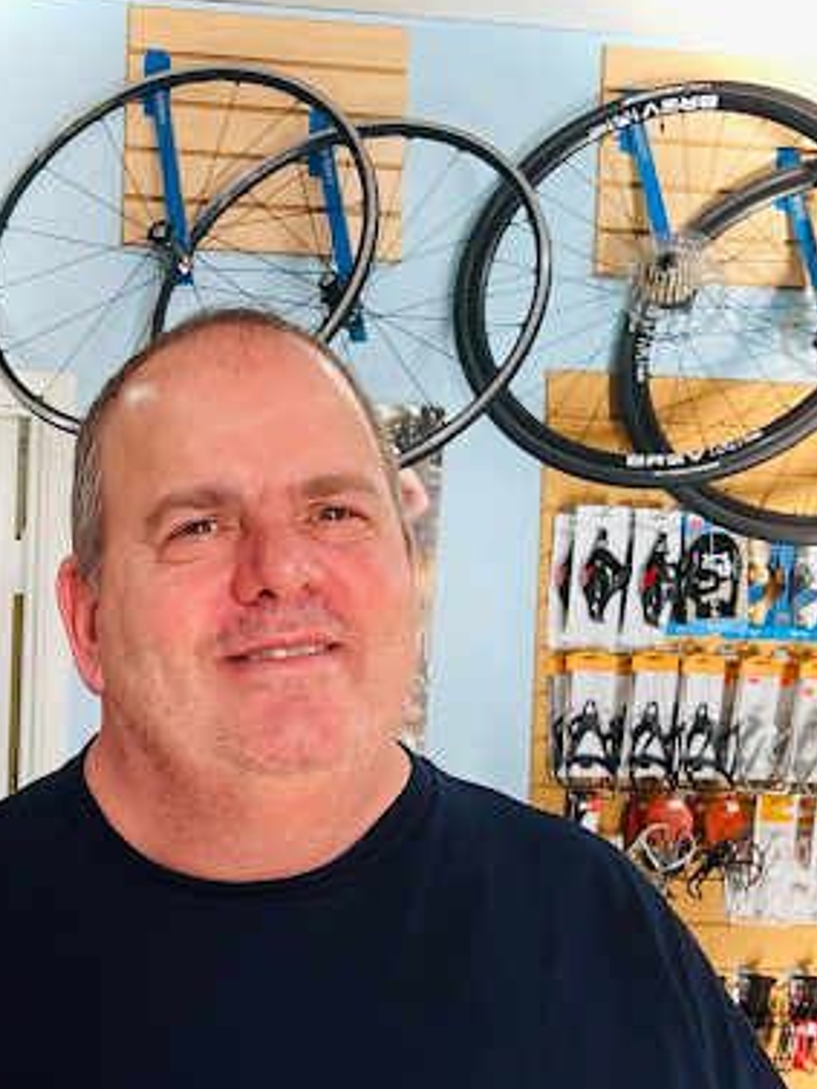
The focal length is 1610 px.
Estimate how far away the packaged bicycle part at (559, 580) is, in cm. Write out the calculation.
Edge pixels: (564, 510), (554, 651)
Real span ≈ 33.3 cm
Span in pixels = √((564 − 554)² + (651 − 510)²) = 141 px
Depth = focal length × real span / span in pixels = 1610 × 33.3 / 141 = 380.2 cm
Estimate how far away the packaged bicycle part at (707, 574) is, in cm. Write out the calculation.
Edge pixels: (698, 515), (683, 635)
Real span ≈ 28.7 cm
Span in pixels = √((698 − 683)² + (635 − 515)²) = 121 px
Depth = focal length × real span / span in pixels = 1610 × 28.7 / 121 = 381.9 cm
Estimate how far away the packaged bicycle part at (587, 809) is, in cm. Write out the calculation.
Edge pixels: (594, 790), (594, 834)
Real span ≈ 10.4 cm
Span in pixels = 834 − 790 = 44 px
Depth = focal length × real span / span in pixels = 1610 × 10.4 / 44 = 380.5 cm
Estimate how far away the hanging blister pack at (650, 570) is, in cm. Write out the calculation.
Edge pixels: (660, 508), (643, 649)
Real span ≈ 33.5 cm
Span in pixels = √((660 − 643)² + (649 − 508)²) = 142 px
Depth = focal length × real span / span in pixels = 1610 × 33.5 / 142 = 379.8 cm
